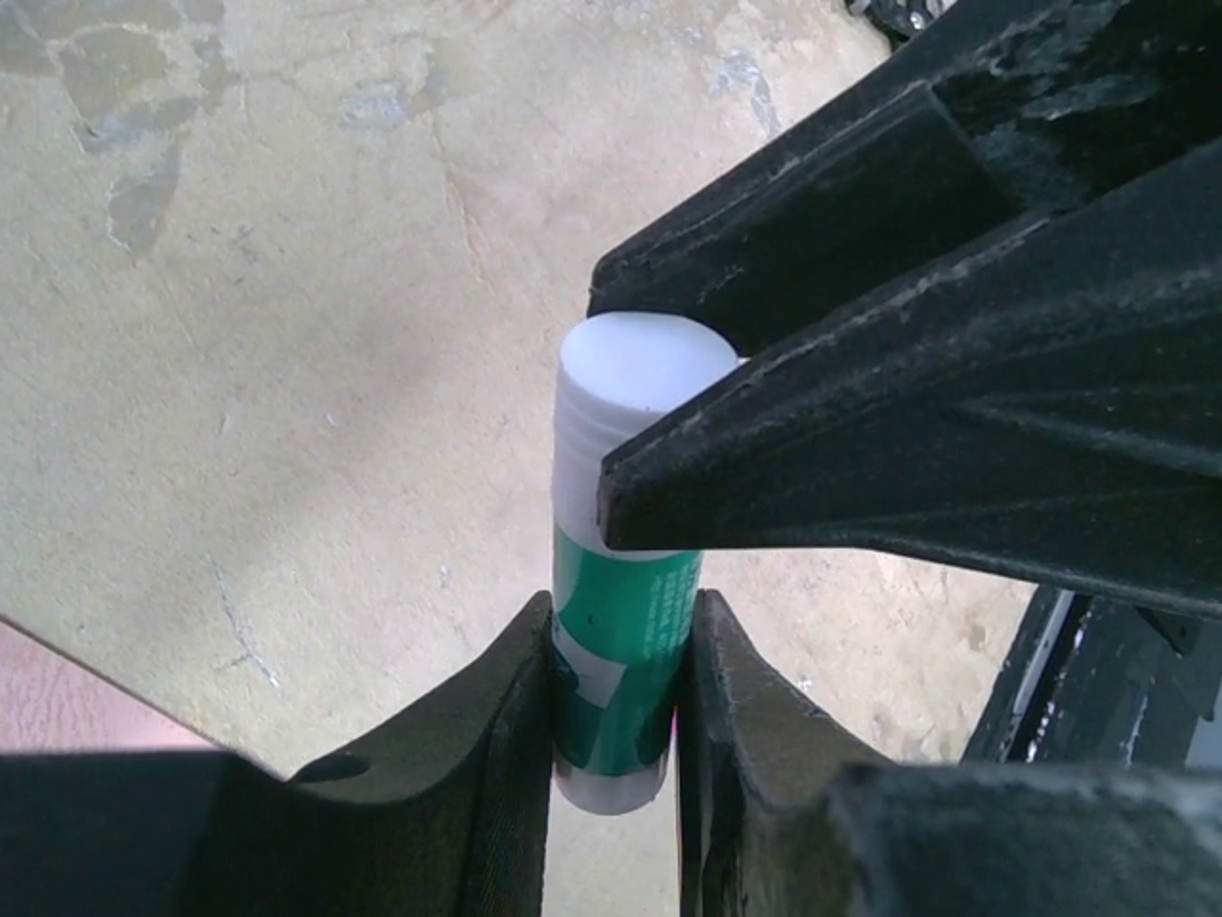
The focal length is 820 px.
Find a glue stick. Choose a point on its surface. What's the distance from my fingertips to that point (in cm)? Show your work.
Where the fingertips would meet: at (632, 600), depth ~ 14.8 cm
Glue stick: at (638, 358), depth ~ 8.7 cm
Ahead = object depth - fingertip depth = 8.7 - 14.8 = -6.1 cm
Right of the fingertips ~ 0.4 cm
Down from the fingertips ~ -3.6 cm
Total distance = sqrt(ahead**2 + right**2 + down**2) = sqrt((-6.1)**2 + 0.4**2 + (-3.6)**2) = 7.1 cm
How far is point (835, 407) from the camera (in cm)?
6.9
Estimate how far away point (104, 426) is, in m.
0.215
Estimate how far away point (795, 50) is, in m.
0.372
